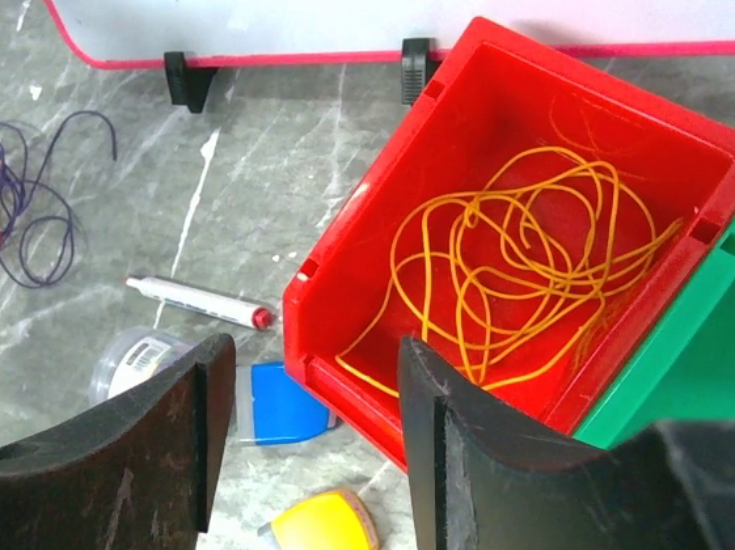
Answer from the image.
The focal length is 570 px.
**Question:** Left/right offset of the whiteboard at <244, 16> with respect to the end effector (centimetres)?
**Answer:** Best guess: 4.7 cm to the left.

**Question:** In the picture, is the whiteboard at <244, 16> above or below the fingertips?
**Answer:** The whiteboard at <244, 16> appears above the fingertips in the picture.

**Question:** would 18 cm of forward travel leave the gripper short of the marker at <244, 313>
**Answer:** no

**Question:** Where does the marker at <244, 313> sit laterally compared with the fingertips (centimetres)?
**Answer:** About 4.8 cm to the left, I think.

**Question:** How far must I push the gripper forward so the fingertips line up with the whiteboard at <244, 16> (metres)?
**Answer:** It's 0.229 m.

